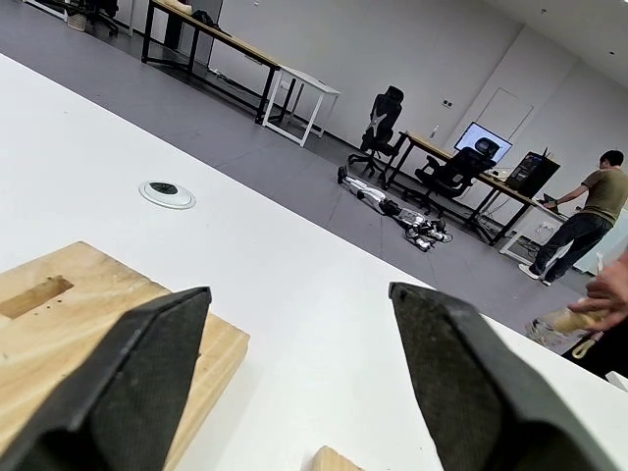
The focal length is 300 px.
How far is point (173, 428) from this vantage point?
76 millimetres

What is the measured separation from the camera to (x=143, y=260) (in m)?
0.245

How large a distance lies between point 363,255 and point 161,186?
26.2cm

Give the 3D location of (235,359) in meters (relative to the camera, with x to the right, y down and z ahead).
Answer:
(-0.044, 0.060, 0.177)

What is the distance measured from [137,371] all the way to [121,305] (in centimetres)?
12.8

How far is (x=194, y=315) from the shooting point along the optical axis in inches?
3.44

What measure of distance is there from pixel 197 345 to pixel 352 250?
0.328 m

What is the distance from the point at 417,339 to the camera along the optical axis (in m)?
0.080

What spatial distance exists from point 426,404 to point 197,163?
16.46 inches

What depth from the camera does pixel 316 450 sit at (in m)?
0.183

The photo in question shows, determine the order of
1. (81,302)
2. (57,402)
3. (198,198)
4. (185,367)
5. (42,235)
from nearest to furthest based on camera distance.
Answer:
(57,402)
(185,367)
(81,302)
(42,235)
(198,198)

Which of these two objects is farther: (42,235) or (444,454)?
(42,235)

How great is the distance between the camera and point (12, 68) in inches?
15.71

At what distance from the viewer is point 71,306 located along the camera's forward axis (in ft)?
0.503

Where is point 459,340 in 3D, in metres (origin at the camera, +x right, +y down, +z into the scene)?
(0.031, 0.017, 0.062)

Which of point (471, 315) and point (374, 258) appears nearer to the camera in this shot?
point (471, 315)

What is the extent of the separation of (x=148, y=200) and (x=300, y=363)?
0.746 ft

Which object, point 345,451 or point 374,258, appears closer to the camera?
point 345,451

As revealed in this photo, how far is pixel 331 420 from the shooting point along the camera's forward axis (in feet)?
0.664

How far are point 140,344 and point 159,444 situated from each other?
0.026 m

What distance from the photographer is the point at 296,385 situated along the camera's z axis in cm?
21.2

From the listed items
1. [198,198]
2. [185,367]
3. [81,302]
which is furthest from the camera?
[198,198]

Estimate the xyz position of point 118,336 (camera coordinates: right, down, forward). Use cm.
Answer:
(-4.1, 1.6, 6.3)
